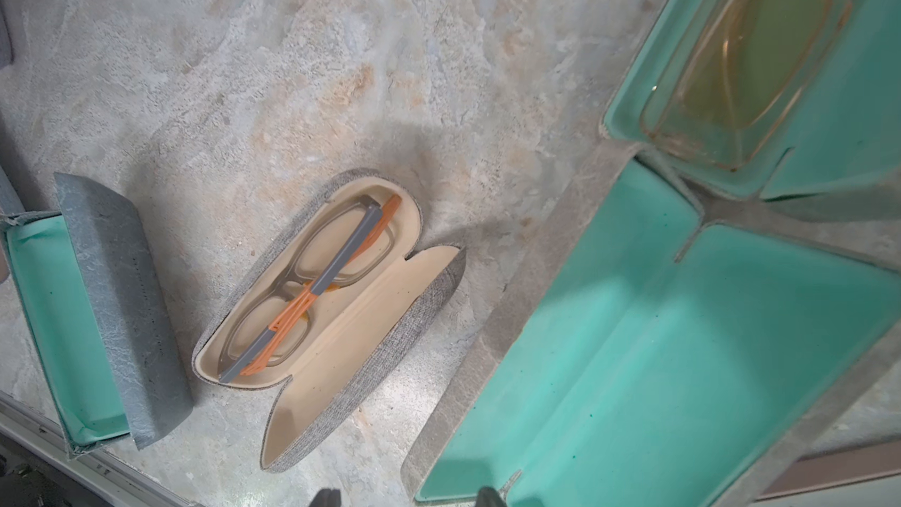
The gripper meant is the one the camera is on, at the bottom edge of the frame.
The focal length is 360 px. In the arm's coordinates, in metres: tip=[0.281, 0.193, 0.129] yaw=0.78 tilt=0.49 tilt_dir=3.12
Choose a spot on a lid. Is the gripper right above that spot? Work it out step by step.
Lid: pixel (773, 87)
Going straight down, the gripper lands at: (458, 408)
Offset right in the image ≈ 0.107 m
Offset up in the image ≈ 0.117 m
Image right, in the arm's axes = (cos(yaw), sin(yaw)) = (cos(0.78), sin(0.78)) = (0.711, 0.703)
Image up, in the arm's axes = (-sin(yaw), cos(yaw)) = (-0.703, 0.711)
Move = offset right × image right + offset up × image up = 0.107 × (0.711, 0.703) + 0.117 × (-0.703, 0.711) = (-0.006, 0.158) m
Goal = tip + move = (0.281, 0.193) + (-0.006, 0.158) = (0.275, 0.351) m
Distance to move = √((-0.006)² + 0.158²) = 0.158 m
Lined up (within 0.02 m)? 0.158 ≥ 0.02, so no
